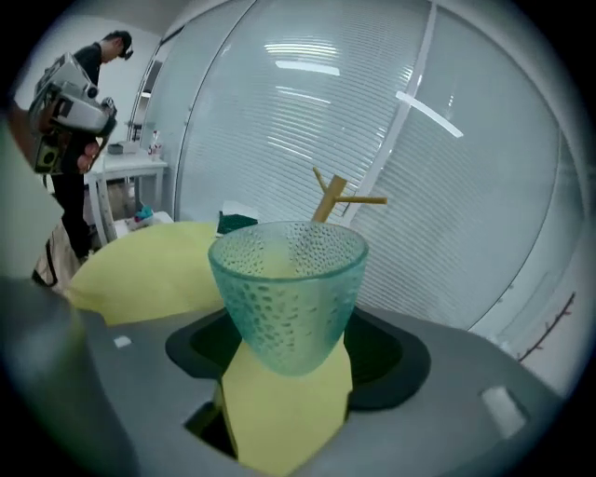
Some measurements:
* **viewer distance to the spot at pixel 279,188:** 594 millimetres
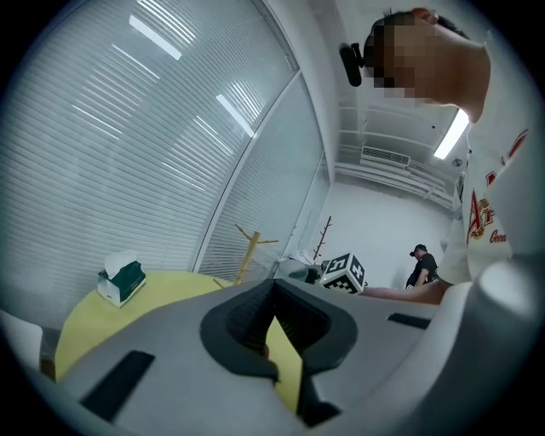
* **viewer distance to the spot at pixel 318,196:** 2018 millimetres
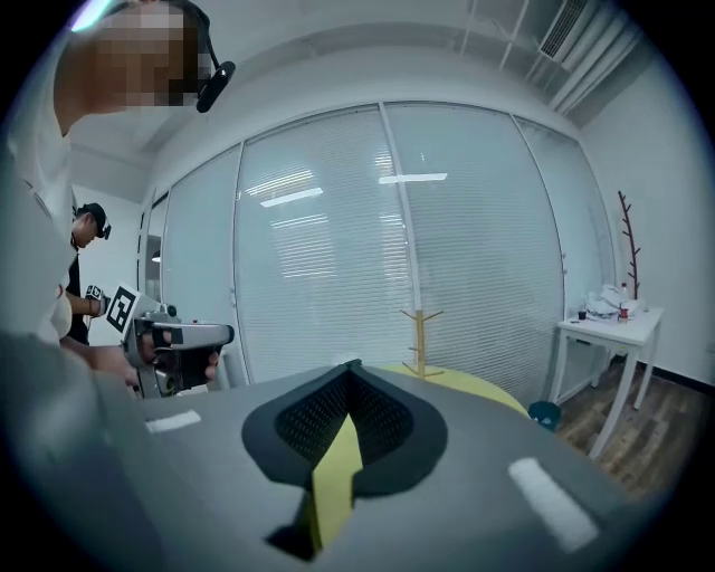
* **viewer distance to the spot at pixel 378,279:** 868 millimetres
